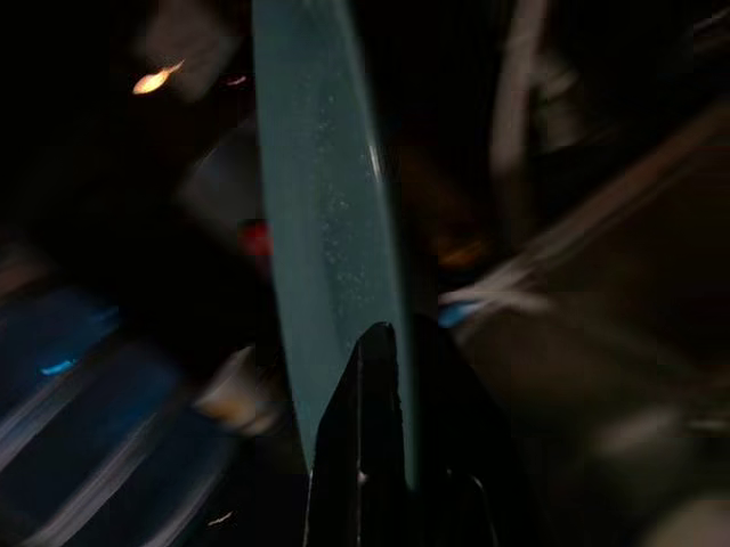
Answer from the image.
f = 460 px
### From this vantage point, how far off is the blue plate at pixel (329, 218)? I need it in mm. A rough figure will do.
188

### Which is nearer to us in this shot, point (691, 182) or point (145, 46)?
point (691, 182)

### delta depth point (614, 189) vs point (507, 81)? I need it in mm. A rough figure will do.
49

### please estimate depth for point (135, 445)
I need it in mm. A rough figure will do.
511

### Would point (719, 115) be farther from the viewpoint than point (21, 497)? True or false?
False.

